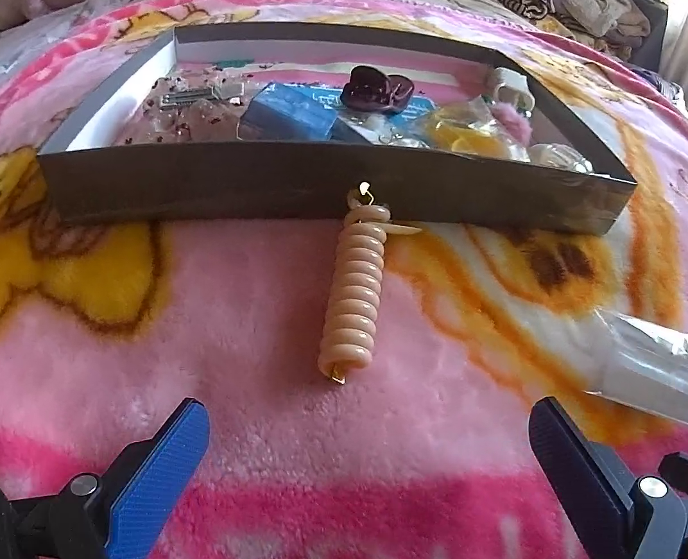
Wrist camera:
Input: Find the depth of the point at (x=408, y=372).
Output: The point at (x=408, y=372) sits about 13.6 centimetres away.
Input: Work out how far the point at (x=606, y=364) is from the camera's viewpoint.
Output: It's 13.7 centimetres away.
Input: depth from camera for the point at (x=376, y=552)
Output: Approximately 9.7 centimetres.
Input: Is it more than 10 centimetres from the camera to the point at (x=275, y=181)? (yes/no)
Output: yes
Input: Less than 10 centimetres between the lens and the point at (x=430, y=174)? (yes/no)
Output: no
